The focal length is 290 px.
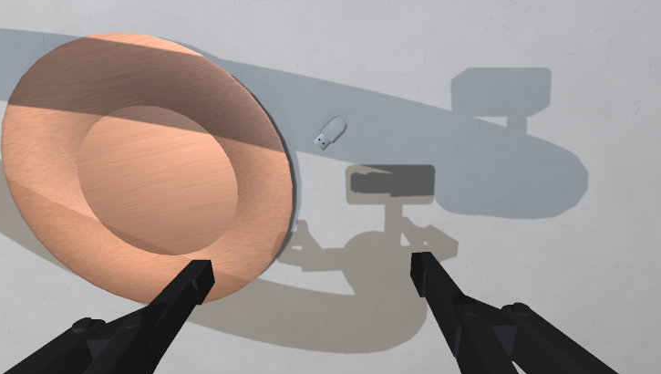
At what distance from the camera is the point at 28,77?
246 millimetres

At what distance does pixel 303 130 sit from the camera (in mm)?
275

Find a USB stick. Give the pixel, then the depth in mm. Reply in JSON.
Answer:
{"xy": [330, 131], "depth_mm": 268}

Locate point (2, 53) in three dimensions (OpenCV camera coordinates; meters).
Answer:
(-0.285, -0.116, 0.256)

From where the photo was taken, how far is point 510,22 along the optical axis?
249mm

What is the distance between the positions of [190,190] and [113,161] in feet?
0.24

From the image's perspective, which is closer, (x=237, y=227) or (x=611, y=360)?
(x=237, y=227)

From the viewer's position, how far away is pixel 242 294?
0.33 metres

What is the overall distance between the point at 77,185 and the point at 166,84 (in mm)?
142

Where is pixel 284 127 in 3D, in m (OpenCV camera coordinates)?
(-0.044, -0.057, 0.274)

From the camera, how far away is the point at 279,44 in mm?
254

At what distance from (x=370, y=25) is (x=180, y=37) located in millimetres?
164

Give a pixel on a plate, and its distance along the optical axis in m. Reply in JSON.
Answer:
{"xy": [145, 165], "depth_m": 0.281}

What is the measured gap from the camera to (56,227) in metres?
0.29

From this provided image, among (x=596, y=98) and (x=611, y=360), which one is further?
(x=611, y=360)

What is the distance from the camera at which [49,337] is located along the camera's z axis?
1.133 ft

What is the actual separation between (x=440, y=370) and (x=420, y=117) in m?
0.32

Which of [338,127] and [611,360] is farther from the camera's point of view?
[611,360]

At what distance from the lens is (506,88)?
0.869ft
